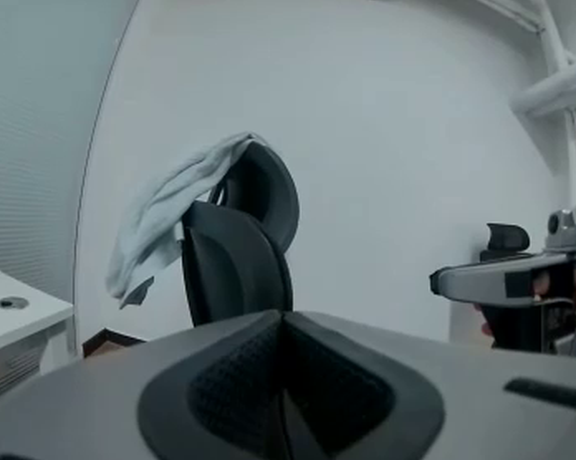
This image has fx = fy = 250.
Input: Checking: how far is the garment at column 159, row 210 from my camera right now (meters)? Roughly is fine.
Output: It's roughly 0.3 metres from the lens.
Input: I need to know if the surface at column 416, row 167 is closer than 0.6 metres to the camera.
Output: no
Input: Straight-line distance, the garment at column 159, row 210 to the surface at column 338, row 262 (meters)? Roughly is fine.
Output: My estimate is 1.2 metres.
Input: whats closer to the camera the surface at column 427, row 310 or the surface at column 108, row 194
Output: The surface at column 108, row 194, it seems.
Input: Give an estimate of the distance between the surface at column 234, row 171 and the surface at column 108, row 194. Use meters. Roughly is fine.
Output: About 1.3 metres, straight-line.
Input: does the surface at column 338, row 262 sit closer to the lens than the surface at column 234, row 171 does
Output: no
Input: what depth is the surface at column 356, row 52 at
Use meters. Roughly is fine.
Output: Somewhere near 1.4 metres.
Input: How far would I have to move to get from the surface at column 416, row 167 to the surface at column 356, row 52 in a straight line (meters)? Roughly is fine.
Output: About 0.9 metres.
